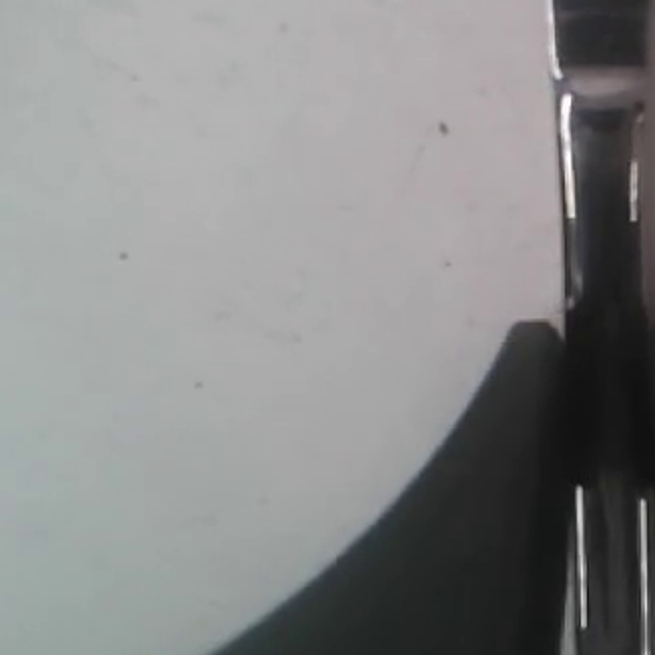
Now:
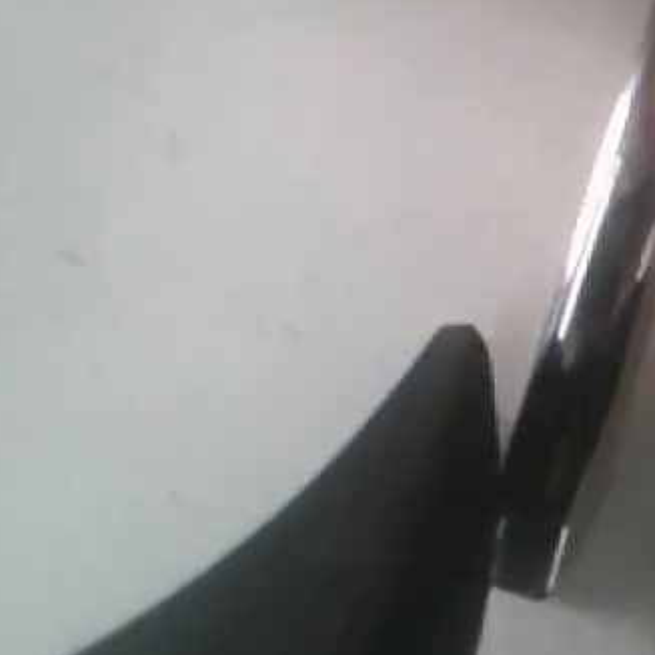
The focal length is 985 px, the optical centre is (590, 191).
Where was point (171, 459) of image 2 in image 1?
out of view
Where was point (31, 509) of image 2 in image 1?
out of view
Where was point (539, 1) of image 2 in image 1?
out of view
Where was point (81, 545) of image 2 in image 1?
out of view
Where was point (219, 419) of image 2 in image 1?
out of view
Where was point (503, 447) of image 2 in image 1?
on the gripper
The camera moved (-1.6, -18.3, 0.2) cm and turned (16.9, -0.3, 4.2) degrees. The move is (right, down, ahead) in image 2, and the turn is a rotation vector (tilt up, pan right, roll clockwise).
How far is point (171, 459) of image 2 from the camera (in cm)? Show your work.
Same point in image 1: out of view, so can't triangulate
Estimated depth ≈ 13.1 cm
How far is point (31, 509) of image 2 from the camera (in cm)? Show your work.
Same point in image 1: out of view, so can't triangulate
Estimated depth ≈ 13.2 cm
